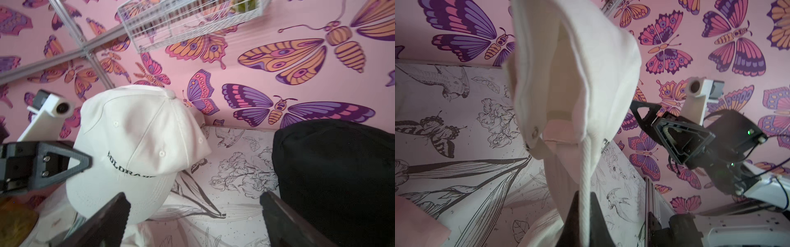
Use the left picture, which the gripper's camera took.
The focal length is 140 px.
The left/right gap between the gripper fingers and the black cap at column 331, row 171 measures 21.1 cm to the right.
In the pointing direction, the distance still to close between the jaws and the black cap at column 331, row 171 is 9.9 cm.
